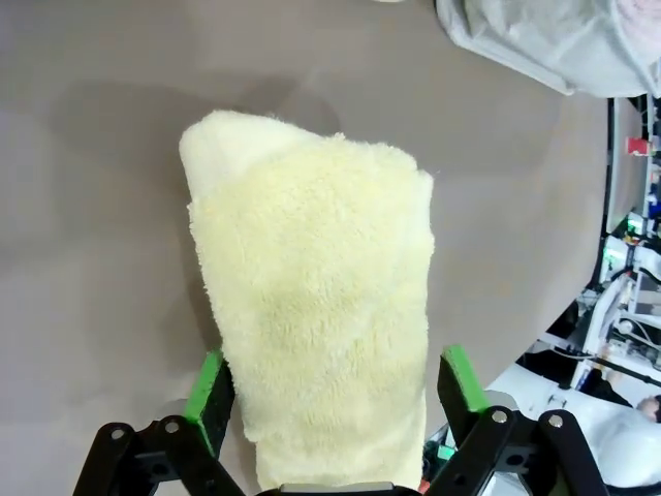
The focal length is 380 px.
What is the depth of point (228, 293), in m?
0.103
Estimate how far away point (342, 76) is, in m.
0.162
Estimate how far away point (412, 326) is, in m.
0.117
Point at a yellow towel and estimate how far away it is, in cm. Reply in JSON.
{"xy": [319, 330], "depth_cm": 10.3}
